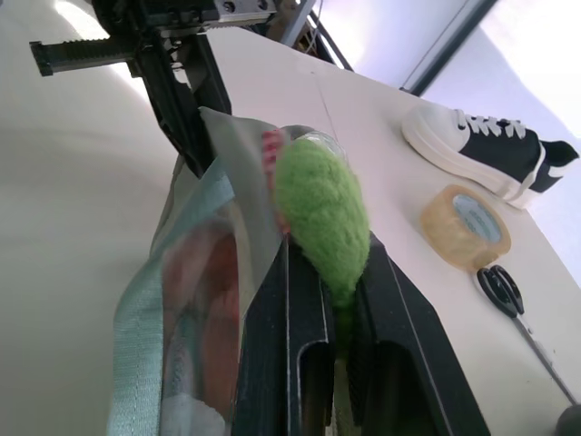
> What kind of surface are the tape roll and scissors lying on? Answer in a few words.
A white tabletop
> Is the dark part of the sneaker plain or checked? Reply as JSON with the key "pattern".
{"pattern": "plain"}
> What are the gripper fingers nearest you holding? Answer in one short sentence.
They are holding a fuzzy green object.
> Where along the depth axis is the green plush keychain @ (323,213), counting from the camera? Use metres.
0.066
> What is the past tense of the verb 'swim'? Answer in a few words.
Swam
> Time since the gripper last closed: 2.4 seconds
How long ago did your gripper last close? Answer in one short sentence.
It last closed 2.4 seconds ago.
